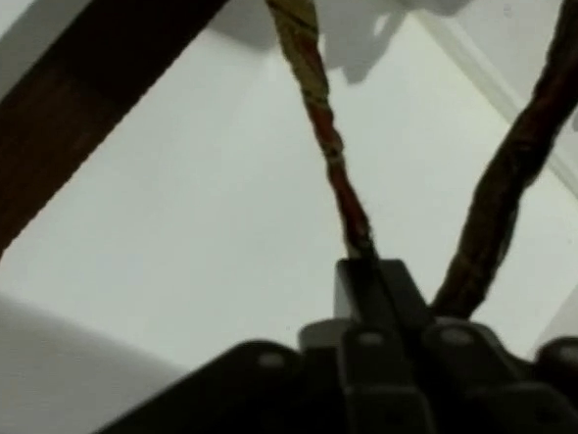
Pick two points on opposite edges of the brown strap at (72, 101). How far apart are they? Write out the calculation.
Actual size: about 2.4 cm
Opposite edges: (33, 67), (107, 133)
Apparent size = sqrt((107 - 33)^2 + (133 - 67)^2) = 99 px
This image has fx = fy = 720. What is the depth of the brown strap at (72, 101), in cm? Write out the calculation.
Depth = focal length * actual size / apparent size = 720 * 2.4 / 99 = 17.5 cm
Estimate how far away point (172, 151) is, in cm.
24.7
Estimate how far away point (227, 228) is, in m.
0.271
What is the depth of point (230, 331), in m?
0.290
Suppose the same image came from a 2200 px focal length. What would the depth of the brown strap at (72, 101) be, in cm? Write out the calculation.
Depth = focal length * actual size / apparent size = 2200 * 2.4 / 99 = 53.3 cm
